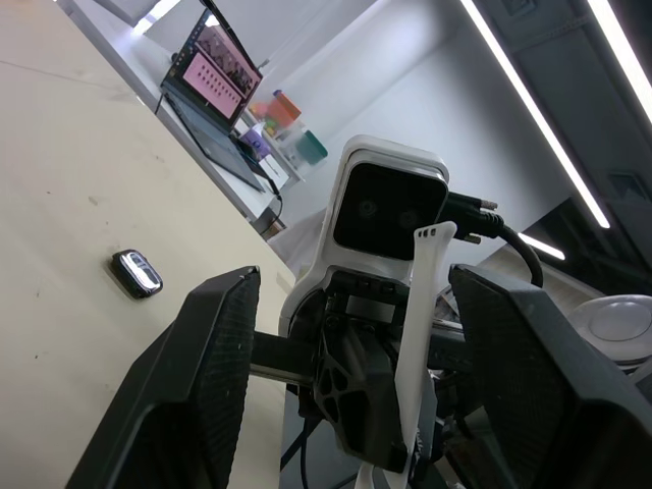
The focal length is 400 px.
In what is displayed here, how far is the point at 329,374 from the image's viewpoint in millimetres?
130

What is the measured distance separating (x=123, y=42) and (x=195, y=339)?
1180 mm

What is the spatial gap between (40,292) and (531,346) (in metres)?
0.255

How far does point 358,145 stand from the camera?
157 mm

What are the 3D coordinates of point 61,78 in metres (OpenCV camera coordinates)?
(-0.304, -0.190, 0.459)

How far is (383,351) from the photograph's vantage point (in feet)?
0.431

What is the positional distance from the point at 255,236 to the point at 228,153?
1.265 feet

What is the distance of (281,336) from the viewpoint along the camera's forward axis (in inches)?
6.58

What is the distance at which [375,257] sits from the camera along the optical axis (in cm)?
17.1

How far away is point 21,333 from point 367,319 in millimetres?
174

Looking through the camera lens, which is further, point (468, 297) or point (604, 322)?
point (604, 322)

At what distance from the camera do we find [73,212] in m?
0.308

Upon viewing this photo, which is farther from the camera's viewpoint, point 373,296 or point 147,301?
point 147,301

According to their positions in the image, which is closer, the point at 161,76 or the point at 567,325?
the point at 567,325

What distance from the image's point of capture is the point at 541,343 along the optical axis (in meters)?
0.062

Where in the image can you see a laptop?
(219, 70)

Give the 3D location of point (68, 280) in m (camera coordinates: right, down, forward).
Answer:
(-0.163, 0.023, 0.254)

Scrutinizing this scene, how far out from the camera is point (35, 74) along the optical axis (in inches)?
16.17
